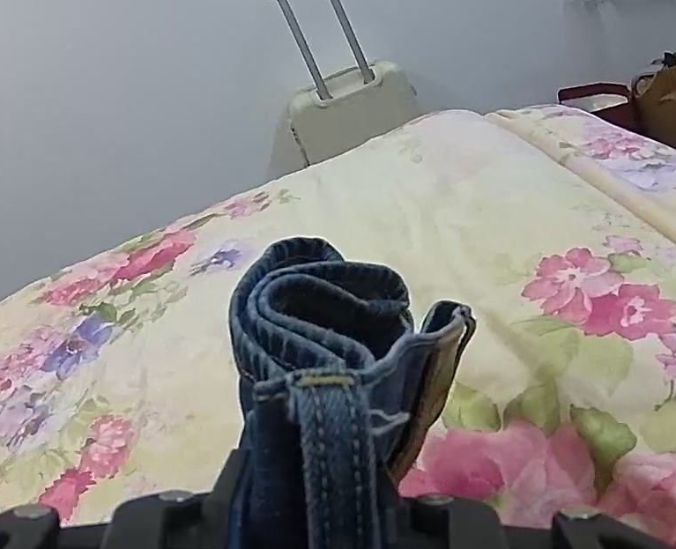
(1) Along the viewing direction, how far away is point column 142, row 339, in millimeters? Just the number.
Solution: 686
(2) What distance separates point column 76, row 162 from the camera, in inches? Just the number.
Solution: 78.0
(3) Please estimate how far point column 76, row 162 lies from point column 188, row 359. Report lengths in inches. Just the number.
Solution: 63.2
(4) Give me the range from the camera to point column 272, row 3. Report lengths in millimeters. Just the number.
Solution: 1890
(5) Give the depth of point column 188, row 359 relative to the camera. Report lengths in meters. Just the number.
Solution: 0.606
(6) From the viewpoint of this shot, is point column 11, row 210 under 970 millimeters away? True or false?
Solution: false
